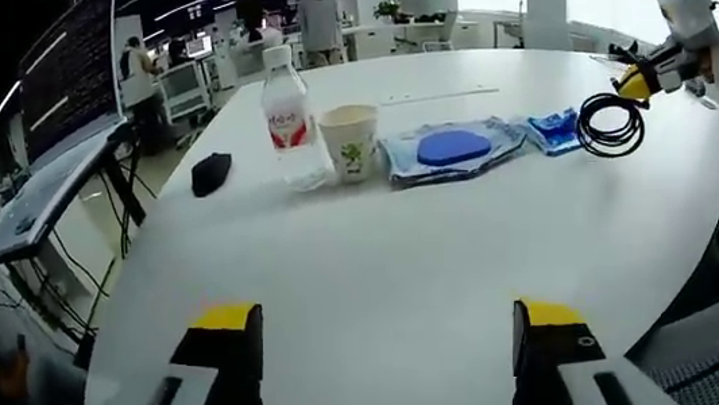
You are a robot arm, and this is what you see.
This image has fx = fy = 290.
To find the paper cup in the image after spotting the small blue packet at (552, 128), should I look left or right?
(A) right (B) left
(B) left

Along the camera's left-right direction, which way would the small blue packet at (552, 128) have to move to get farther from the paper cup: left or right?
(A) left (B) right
(B) right

